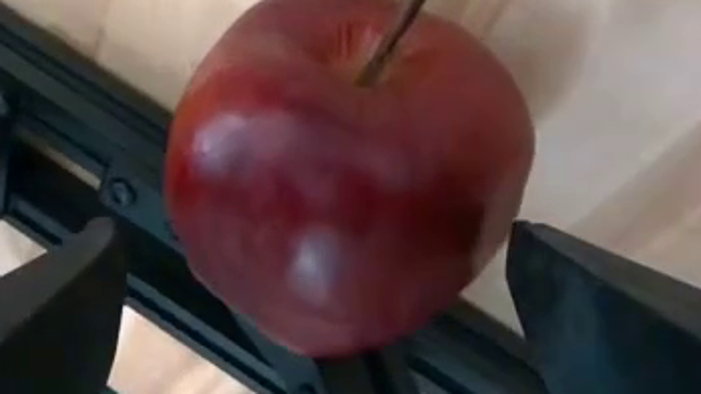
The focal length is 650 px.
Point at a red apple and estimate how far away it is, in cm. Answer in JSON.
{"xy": [346, 169], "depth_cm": 10.5}
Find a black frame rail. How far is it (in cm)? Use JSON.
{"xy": [15, 169], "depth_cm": 21.0}
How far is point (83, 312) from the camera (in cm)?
8.6
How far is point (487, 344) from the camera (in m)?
0.177
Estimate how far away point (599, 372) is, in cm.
8.2
